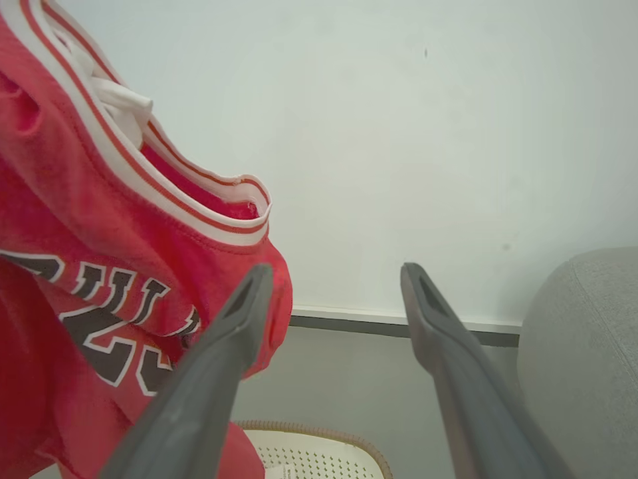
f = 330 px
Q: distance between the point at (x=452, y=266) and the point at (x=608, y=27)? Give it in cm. 42.5 cm
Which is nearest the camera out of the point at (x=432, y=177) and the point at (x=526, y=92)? the point at (x=526, y=92)
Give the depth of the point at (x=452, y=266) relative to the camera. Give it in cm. 62.6 cm
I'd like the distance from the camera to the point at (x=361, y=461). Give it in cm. 42.6 cm
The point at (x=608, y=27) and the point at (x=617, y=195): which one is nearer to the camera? the point at (x=608, y=27)
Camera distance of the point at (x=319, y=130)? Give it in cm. 60.6 cm
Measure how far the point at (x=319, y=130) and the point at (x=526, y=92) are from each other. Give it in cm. 33.8 cm
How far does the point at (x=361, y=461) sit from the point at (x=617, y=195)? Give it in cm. 57.5 cm
